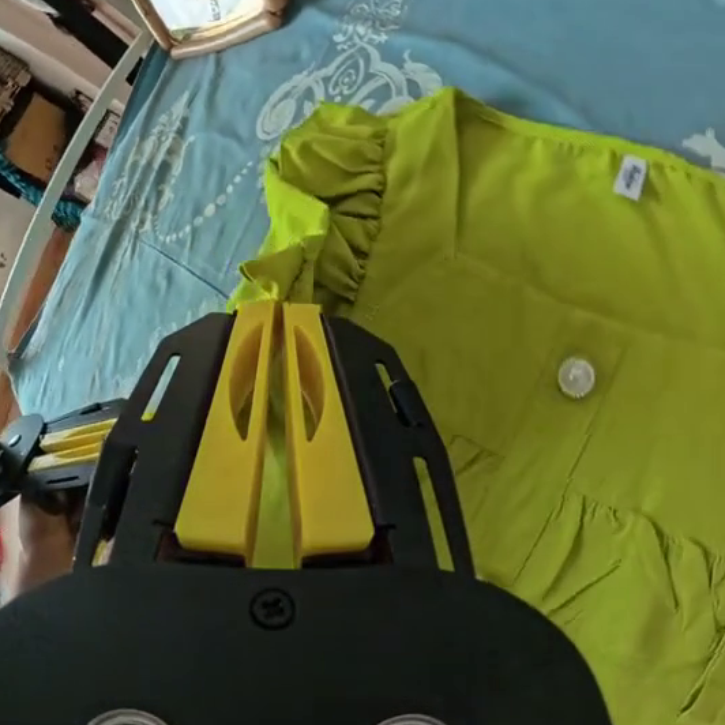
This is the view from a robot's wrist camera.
From the lens, the surface at (560, 38) is about 8.6 inches away.
Seen from the camera, the surface at (532, 186) lies at a depth of 8.8 inches.
Straight-line distance, the surface at (126, 375) to the surface at (532, 186): 17.9 inches.
The surface at (470, 424) appears at a camera distance of 8.7 inches.
From where the picture was taken, the surface at (199, 259) is about 14.8 inches away.
From the camera's viewpoint, the farther of the surface at (147, 177) and the surface at (126, 375) is the surface at (147, 177).
The camera sees the surface at (250, 2) at a depth of 15.0 inches.
